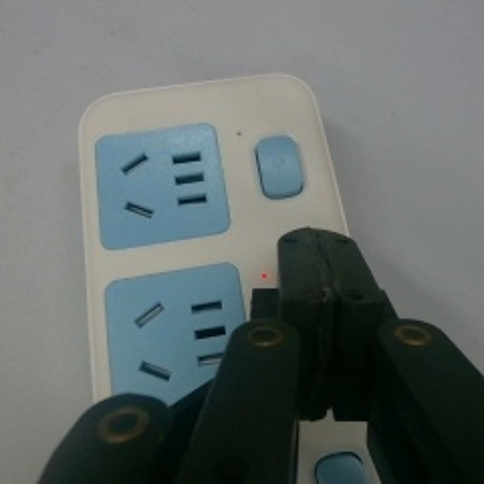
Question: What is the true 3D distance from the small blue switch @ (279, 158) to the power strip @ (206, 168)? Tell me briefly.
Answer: The small blue switch @ (279, 158) and the power strip @ (206, 168) sit about 2.1 centimetres from each other.

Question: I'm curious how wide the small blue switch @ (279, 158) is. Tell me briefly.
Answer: The breadth of the small blue switch @ (279, 158) is about 1.1 centimetres.

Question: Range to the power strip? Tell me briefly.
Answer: Looking through the camera, the power strip is about 12.3 centimetres away.

